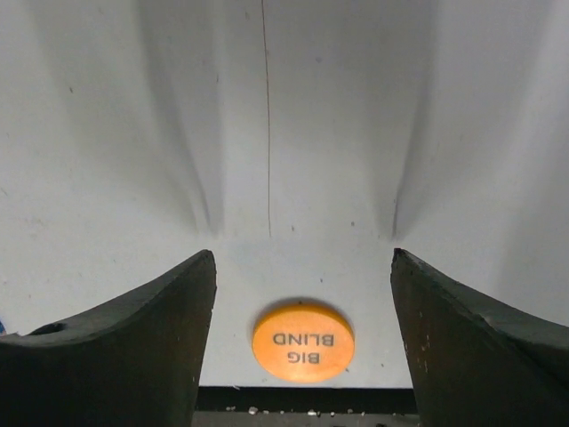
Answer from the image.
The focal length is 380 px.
### From fingertips to the orange BIG BLIND button, what's the distance, in m? Just the number.
0.05

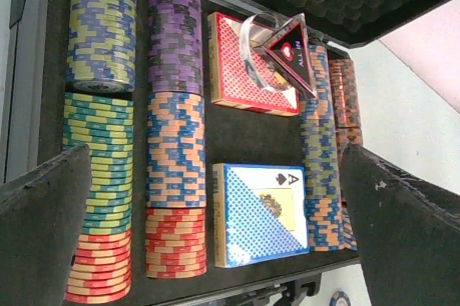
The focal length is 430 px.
### From fingertips to the dark triangular marker, what's the distance, in m? Just the number.
0.19

